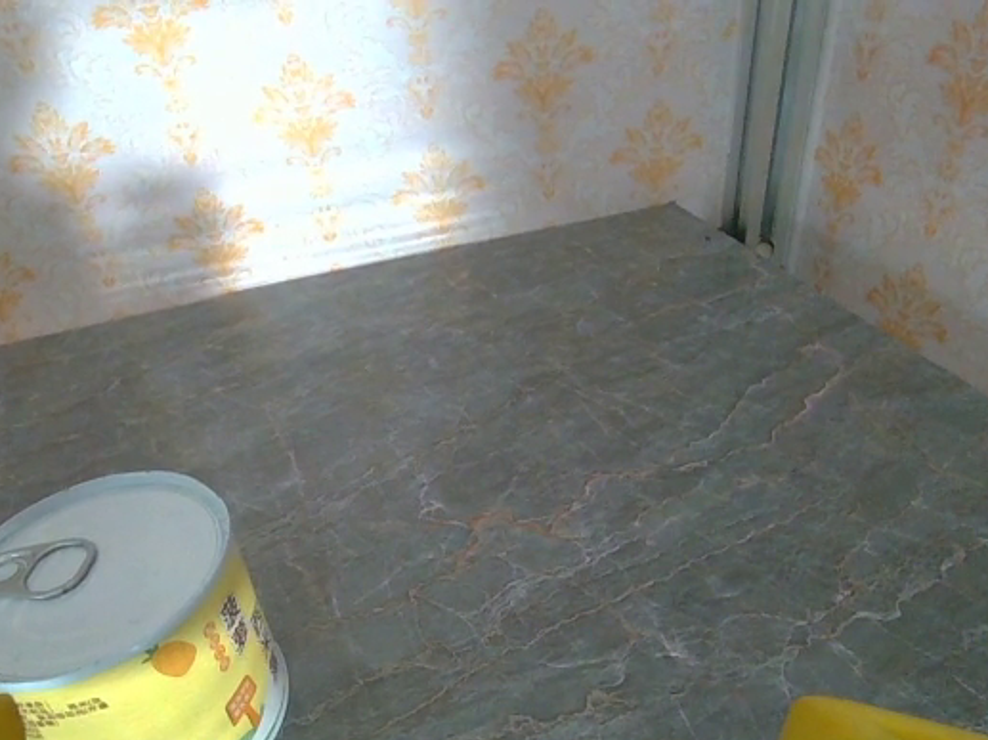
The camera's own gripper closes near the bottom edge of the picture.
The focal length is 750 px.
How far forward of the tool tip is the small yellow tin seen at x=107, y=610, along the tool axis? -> approximately 7.1 cm
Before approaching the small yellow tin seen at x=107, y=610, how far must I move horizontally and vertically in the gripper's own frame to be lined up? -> 6.9 cm to the left, 3.6 cm down
